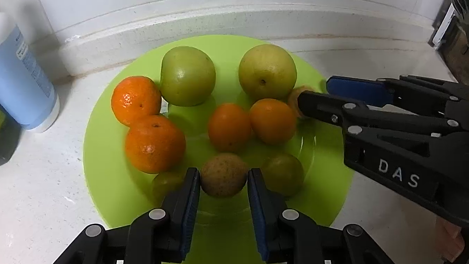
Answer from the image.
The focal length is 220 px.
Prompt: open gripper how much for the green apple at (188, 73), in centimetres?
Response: That'd be about 4.4 cm.

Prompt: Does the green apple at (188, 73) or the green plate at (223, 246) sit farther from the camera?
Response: The green apple, it's more distant.

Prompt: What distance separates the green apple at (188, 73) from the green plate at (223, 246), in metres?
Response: Straight line: 0.122 m.

